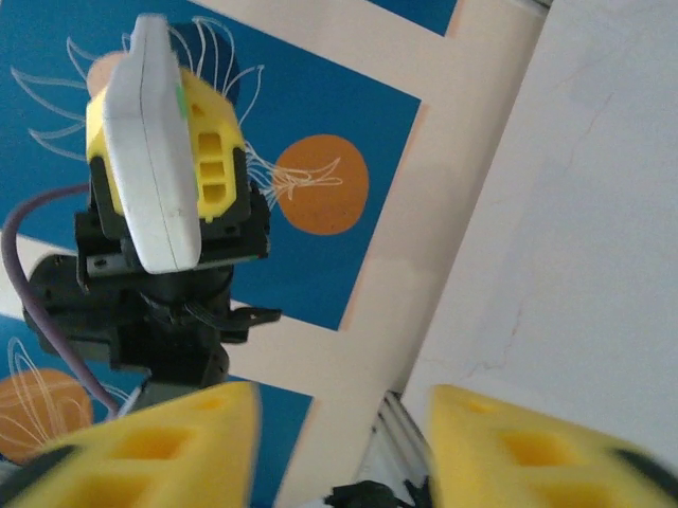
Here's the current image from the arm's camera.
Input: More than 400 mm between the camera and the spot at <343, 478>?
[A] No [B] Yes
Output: B
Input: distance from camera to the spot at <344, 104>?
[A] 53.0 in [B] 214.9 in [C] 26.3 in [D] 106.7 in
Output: C
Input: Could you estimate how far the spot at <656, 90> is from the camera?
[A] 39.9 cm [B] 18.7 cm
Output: A
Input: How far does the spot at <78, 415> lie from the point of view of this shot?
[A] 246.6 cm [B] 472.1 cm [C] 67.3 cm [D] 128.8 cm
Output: C
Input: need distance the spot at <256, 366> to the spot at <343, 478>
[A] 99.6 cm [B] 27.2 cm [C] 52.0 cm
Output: B
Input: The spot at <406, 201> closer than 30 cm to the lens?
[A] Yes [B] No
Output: B
